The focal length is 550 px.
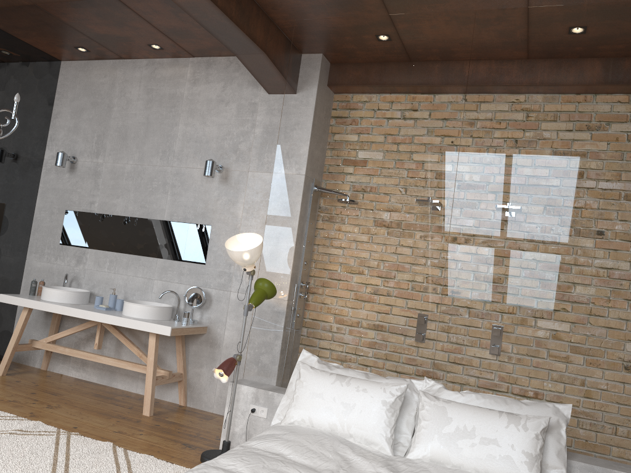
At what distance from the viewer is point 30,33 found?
5.47 m

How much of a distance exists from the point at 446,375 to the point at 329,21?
110 inches

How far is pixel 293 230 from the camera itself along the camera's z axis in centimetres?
418

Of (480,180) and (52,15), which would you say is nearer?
(480,180)

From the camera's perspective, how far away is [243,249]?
12.6ft

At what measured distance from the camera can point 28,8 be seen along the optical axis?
4895 mm

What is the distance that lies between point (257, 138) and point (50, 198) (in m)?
2.55

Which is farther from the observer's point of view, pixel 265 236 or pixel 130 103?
pixel 130 103

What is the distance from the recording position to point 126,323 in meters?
4.71

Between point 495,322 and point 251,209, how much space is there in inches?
96.4

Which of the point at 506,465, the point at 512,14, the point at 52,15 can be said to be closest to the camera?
the point at 506,465

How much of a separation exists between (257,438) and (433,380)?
127 cm

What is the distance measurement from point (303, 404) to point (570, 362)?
65.9 inches

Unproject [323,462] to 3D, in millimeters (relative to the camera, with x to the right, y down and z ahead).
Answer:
(40, 1164, 2816)

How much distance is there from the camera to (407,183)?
3900 millimetres

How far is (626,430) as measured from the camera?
3235mm

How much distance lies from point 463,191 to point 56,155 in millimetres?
4242

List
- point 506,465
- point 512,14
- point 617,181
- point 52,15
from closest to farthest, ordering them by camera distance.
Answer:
point 506,465 → point 617,181 → point 512,14 → point 52,15

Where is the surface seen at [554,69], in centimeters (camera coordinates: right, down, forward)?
(159, -111, 363)

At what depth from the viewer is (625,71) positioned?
3475 millimetres

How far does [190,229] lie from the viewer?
207 inches

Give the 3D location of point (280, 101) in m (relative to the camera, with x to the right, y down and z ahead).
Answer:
(-0.32, -1.25, 5.08)

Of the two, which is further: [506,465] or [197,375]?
[197,375]
